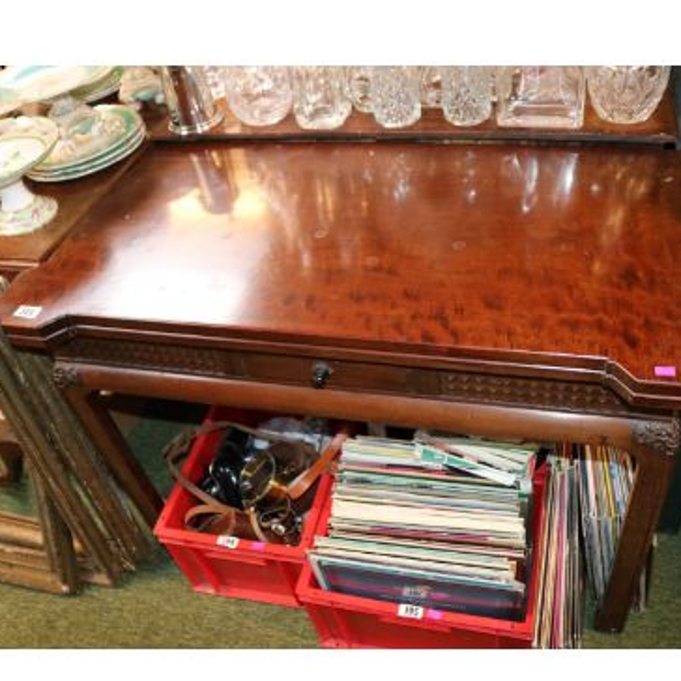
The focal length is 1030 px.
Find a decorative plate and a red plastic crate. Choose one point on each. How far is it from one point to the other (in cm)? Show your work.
Decorative plate: at (42, 81), depth ≈ 174.8 cm
Red plastic crate: at (405, 629), depth ≈ 177.5 cm
Difference in the image plane ≈ 112.0 cm
Depth difference = 177.5 − 174.8 = 2.7 cm
Straight-line distance = √(difference in the image plane² + depth difference²) = √(112.0² + 2.7²) = 112.0 cm
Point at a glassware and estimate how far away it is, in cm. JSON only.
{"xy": [541, 98], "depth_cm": 174.7}
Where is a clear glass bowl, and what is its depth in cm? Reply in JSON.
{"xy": [625, 90], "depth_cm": 169.5}
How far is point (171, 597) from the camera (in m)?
1.98
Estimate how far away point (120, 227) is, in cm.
167.3
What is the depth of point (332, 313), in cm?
147.7
